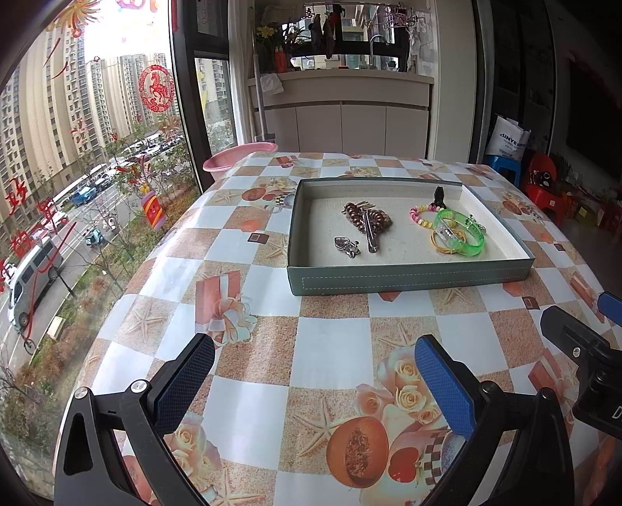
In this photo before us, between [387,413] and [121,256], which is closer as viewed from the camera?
[387,413]

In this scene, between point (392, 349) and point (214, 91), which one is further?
point (214, 91)

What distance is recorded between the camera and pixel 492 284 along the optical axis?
21.9cm

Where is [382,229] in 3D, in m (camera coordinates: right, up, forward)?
(0.089, 0.047, 0.297)

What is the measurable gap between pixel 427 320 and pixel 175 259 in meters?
0.294

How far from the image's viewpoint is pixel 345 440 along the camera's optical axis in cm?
12.9

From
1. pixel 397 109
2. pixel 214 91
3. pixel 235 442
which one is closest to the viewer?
pixel 235 442

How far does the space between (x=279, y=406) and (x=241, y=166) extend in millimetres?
519

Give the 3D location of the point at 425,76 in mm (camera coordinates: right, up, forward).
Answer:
(681, 1156, 1005)

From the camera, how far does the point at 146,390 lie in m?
0.057

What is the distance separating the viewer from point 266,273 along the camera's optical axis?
10.04 inches

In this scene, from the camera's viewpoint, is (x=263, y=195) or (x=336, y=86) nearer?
(x=263, y=195)

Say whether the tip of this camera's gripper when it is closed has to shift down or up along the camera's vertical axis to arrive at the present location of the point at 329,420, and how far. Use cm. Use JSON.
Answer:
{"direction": "down", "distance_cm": 7.2}

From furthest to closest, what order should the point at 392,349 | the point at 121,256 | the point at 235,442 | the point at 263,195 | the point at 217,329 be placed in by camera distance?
1. the point at 121,256
2. the point at 263,195
3. the point at 217,329
4. the point at 392,349
5. the point at 235,442

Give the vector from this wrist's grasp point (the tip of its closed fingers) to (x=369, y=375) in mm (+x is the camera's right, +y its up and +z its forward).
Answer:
(42, -48, 35)

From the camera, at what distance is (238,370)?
0.565 feet

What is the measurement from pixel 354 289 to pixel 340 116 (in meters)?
1.460

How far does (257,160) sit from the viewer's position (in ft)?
1.782

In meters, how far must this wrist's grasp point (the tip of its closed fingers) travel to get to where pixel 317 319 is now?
0.079

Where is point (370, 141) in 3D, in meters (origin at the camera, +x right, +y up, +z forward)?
(0.375, 0.823, 1.398)

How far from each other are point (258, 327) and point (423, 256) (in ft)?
0.637

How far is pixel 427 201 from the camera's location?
360 millimetres

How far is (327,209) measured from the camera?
34.8 cm

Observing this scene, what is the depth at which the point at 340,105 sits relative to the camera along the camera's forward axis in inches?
49.27

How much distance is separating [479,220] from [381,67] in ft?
6.616

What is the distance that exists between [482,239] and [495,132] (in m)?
1.585

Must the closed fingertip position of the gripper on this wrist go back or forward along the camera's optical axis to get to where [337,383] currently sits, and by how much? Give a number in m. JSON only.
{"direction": "forward", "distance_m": 0.032}
